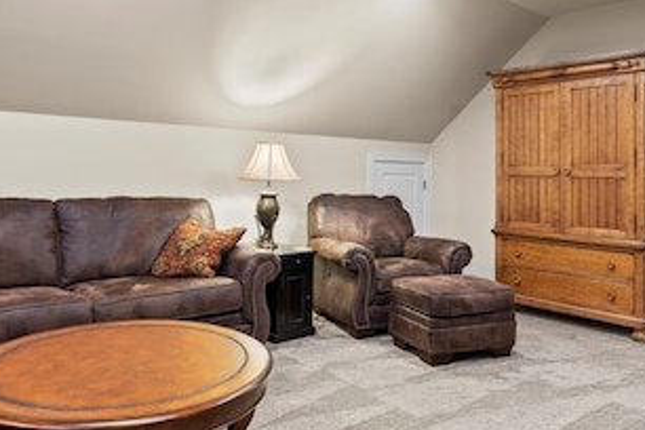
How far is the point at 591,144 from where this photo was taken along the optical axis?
4.26 m

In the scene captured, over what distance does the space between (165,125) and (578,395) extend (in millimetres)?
3083

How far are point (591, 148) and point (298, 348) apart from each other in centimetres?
252

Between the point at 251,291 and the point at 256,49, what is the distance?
5.43 ft

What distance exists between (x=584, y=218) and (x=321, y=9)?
7.91 ft

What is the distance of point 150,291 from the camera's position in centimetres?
311

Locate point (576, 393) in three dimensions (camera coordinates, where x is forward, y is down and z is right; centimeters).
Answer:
(311, 89, 128)

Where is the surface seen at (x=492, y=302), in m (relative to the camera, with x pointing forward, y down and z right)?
(3.58, 0.50, 1.00)

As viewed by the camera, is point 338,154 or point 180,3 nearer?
point 180,3

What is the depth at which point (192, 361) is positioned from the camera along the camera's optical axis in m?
1.97

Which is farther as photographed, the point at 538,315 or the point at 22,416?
the point at 538,315

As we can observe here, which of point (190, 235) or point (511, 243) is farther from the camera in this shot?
point (511, 243)

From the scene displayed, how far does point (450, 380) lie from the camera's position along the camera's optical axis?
3.26 metres

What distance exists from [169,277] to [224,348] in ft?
4.82

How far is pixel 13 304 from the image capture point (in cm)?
275

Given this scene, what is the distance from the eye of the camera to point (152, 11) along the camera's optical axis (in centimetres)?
333

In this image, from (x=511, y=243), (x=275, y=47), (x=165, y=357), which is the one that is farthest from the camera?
(x=511, y=243)

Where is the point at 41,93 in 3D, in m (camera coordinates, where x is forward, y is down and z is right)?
(3.52, -0.76, -1.75)

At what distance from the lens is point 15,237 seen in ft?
10.7

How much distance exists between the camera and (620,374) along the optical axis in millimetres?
3416

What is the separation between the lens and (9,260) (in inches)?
126

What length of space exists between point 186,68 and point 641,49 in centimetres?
334

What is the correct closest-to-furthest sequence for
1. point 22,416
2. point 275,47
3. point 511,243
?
point 22,416, point 275,47, point 511,243
